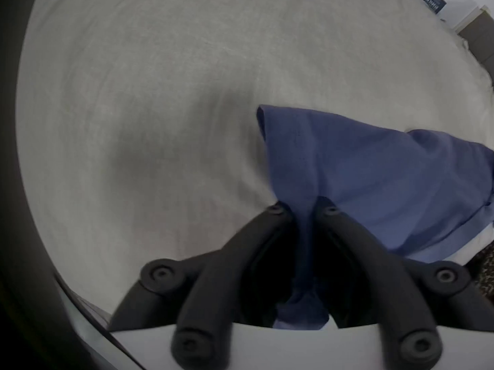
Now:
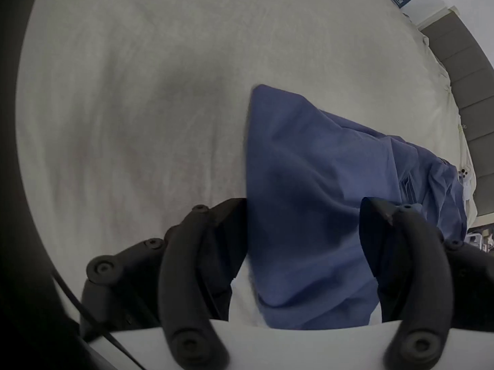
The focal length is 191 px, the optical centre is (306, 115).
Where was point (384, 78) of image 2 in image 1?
[449, 94]
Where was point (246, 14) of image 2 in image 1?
[373, 62]
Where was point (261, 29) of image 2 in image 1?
[385, 73]
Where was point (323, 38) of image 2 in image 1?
[413, 71]
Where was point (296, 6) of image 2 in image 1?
[392, 46]
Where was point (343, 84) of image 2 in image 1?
[432, 107]
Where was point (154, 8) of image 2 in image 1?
[321, 61]
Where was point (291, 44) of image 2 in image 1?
[401, 82]
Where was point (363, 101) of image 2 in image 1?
[443, 118]
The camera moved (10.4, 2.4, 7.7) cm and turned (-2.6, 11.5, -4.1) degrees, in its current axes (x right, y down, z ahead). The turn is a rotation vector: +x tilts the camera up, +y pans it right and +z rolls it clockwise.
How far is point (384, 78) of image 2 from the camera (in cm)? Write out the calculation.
In image 1: (449, 94)
Lens distortion: too large to triangulate
Depth by eye ≈ 32.2 cm
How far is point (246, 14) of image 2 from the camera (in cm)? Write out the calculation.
In image 1: (373, 62)
Lens distortion: too large to triangulate
Depth by eye ≈ 16.6 cm
